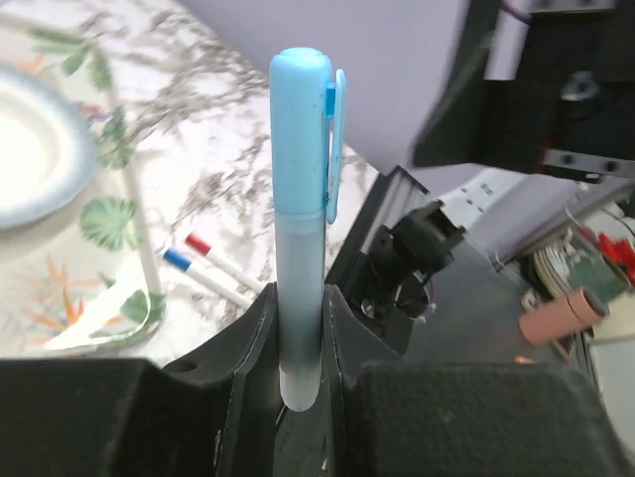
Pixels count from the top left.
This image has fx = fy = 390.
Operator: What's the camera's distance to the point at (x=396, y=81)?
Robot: 73.7 centimeters
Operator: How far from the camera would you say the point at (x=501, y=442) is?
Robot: 3.0 centimeters
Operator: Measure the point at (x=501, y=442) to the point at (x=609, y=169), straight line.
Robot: 22.0 centimeters
